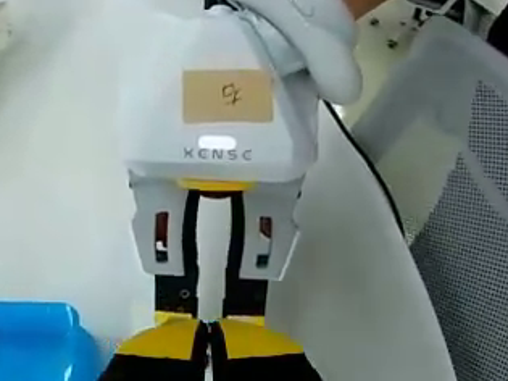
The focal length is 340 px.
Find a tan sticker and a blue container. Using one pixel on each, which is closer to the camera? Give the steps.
Tan sticker: pixel (216, 96), depth ≈ 9.6 cm
Blue container: pixel (4, 359), depth ≈ 19.7 cm
Comparison: 9.6 < 19.7
Closer to the camera: tan sticker
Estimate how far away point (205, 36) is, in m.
0.100
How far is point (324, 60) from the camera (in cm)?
9.7
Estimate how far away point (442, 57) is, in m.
0.240
